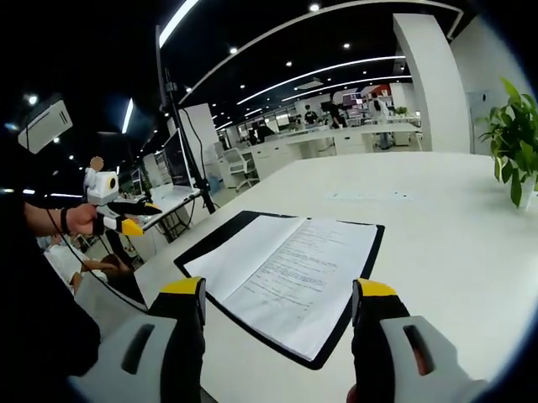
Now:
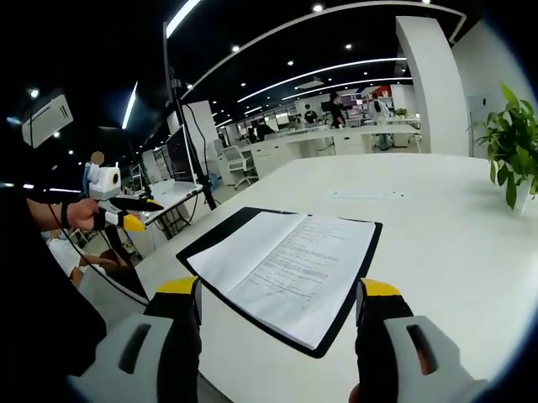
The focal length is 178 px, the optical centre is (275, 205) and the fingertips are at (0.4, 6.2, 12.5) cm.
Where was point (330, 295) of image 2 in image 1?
[329, 304]
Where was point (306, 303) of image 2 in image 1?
[303, 313]
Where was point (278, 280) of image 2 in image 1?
[275, 288]
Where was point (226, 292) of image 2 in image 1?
[222, 300]
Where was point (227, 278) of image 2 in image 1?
[223, 285]
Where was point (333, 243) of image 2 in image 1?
[332, 247]
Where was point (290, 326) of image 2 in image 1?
[287, 336]
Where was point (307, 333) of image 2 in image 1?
[304, 344]
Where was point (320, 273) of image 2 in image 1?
[318, 280]
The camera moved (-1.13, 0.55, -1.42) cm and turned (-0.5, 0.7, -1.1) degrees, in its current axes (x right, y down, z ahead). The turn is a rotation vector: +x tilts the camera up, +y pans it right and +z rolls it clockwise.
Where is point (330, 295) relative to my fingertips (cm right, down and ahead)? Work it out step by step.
In image 1: (329, 304)
Lens distortion: too large to triangulate
Depth by eye ≈ 23.5 cm
Right of the camera ≈ 8.2 cm
Down from the camera ≈ 13.7 cm
Offset = (right, down, depth) - fingertips = (8.2, 13.7, 23.5) - (0.4, 6.2, 12.5) = (7.8, 7.5, 11.0) cm
If I closed now, would that point be between the fingertips? no
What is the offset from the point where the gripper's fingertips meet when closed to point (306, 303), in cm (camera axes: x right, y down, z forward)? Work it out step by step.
In image 1: (303, 313)
Lens distortion: too large to triangulate
Depth by eye ≈ 23.5 cm
Right of the camera ≈ 4.6 cm
Down from the camera ≈ 14.7 cm
Offset = (right, down, depth) - fingertips = (4.6, 14.7, 23.5) - (0.4, 6.2, 12.5) = (4.2, 8.5, 11.0) cm
If I closed now, would that point be between the fingertips? no
